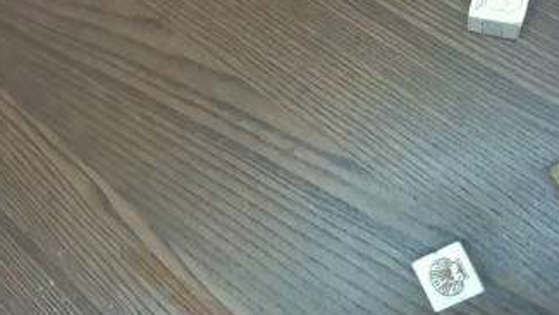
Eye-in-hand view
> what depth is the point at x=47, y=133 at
43.2 cm.
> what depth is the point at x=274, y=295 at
36.0 cm.
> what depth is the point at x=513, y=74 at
33.4 cm.
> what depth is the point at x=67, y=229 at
41.5 cm.
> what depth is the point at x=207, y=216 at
38.2 cm.
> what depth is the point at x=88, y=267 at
40.5 cm.
